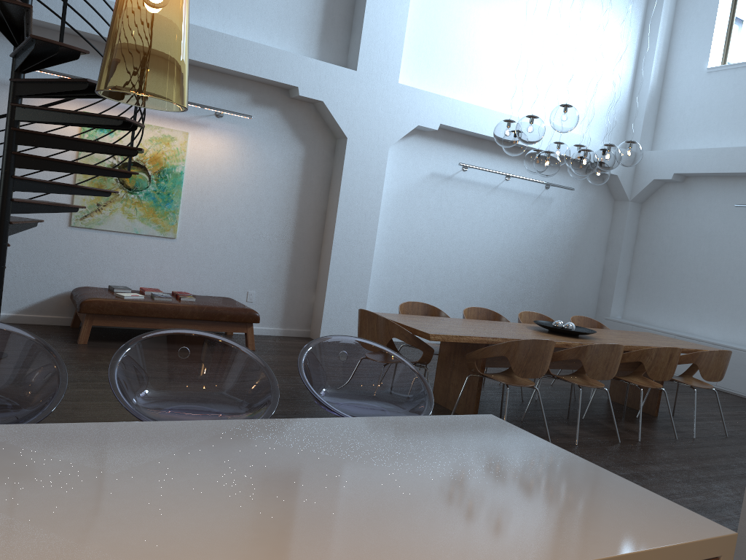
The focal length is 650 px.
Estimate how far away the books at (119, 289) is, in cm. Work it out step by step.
Edges: (108, 288), (131, 289)
Physical size ≈ 25.1 cm
Size in pixels = √((131 - 108)² + (289 - 288)²) = 23 px
Depth = focal length · physical size / size in pixels = 650 · 25.1 / 23 = 709.3 cm
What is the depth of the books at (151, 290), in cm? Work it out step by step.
Edges: (139, 290), (162, 292)
Physical size ≈ 25.1 cm
Size in pixels = √((162 - 139)² + (292 - 290)²) = 23 px
Depth = focal length · physical size / size in pixels = 650 · 25.1 / 23 = 709.3 cm
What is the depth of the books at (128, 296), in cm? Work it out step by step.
Edges: (116, 296), (144, 296)
Physical size ≈ 28.4 cm
Size in pixels = 144 - 116 = 28 px
Depth = focal length · physical size / size in pixels = 650 · 28.4 / 28 = 659.3 cm
